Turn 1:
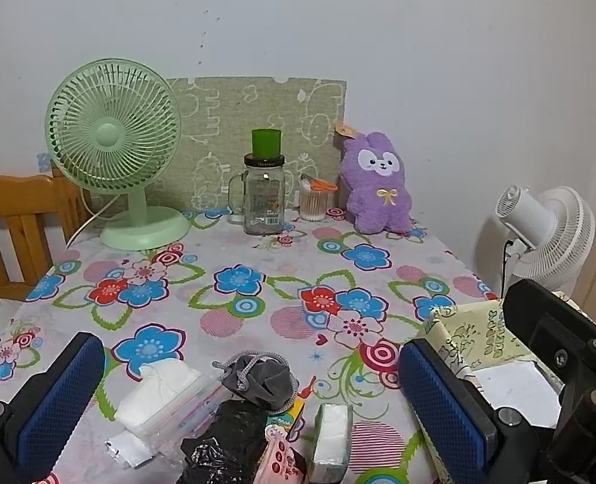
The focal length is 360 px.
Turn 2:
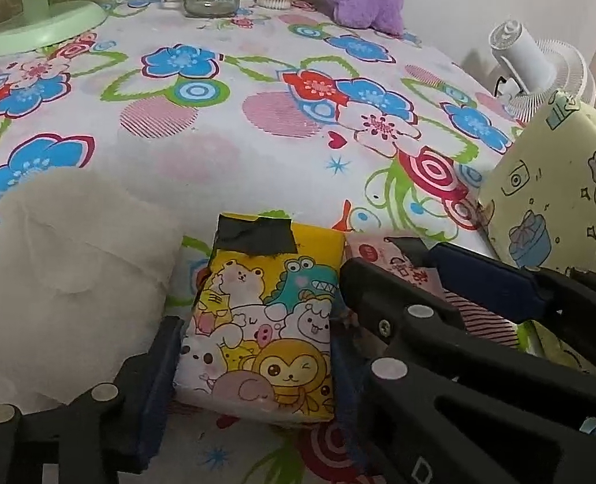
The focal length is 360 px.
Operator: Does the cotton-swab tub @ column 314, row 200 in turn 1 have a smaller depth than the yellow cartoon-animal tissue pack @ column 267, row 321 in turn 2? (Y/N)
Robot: N
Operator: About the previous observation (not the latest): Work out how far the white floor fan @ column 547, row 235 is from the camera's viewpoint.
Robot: 731 millimetres
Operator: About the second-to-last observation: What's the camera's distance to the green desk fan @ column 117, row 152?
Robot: 461 millimetres
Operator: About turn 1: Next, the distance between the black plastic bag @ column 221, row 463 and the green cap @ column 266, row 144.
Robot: 510 millimetres
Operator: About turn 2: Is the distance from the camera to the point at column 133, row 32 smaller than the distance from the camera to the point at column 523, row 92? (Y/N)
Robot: Y
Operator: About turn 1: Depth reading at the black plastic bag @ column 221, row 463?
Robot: 207 millimetres
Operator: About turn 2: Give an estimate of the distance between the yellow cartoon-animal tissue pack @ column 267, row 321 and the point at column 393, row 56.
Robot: 402 millimetres
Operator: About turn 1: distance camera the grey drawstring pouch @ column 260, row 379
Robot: 251 millimetres
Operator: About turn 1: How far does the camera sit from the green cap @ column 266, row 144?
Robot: 601 millimetres
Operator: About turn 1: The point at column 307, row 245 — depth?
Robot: 627 millimetres
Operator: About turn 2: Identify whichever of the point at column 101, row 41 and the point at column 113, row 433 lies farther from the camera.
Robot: The point at column 101, row 41
